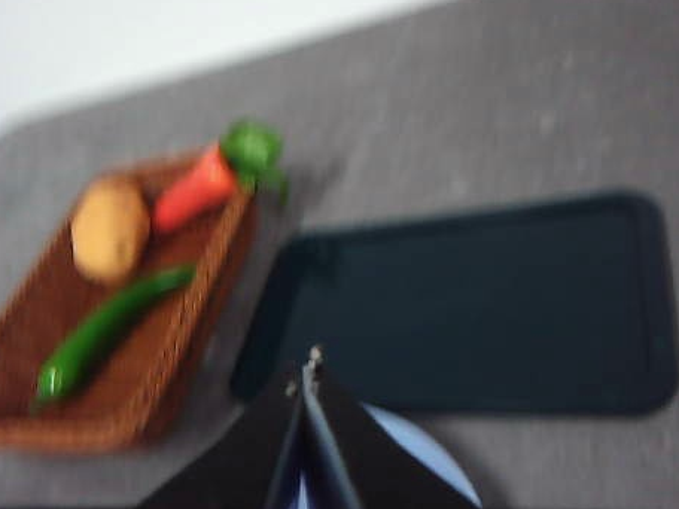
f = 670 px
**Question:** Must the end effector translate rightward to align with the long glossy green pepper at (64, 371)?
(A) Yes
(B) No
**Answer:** (B) No

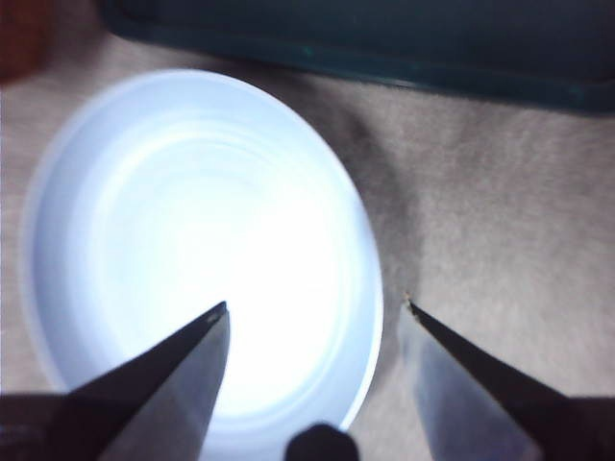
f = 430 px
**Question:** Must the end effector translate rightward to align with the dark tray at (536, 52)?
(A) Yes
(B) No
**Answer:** (A) Yes

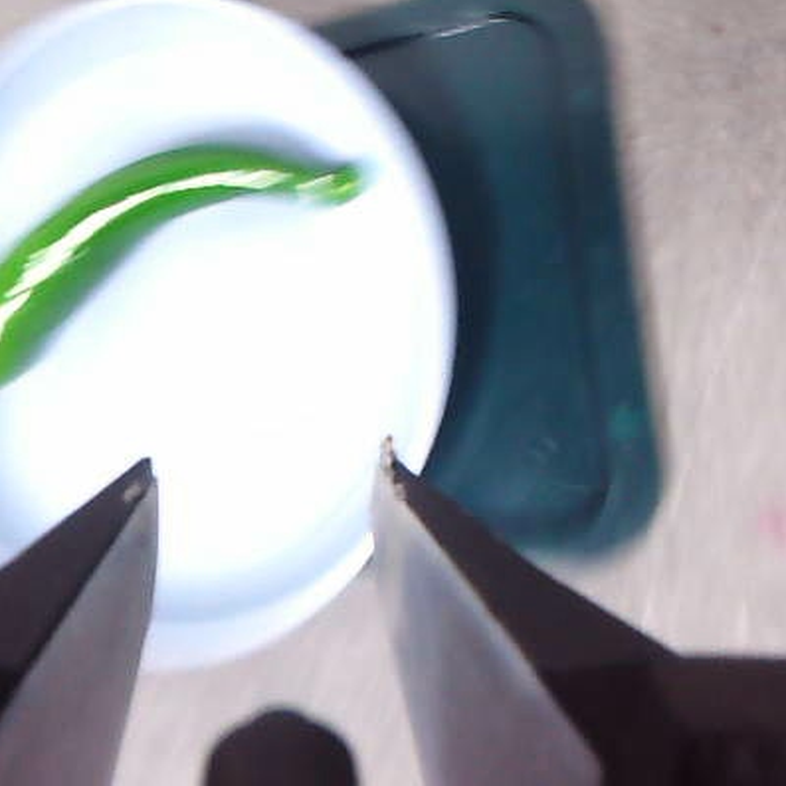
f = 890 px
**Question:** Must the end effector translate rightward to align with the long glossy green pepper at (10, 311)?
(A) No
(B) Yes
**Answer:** (A) No

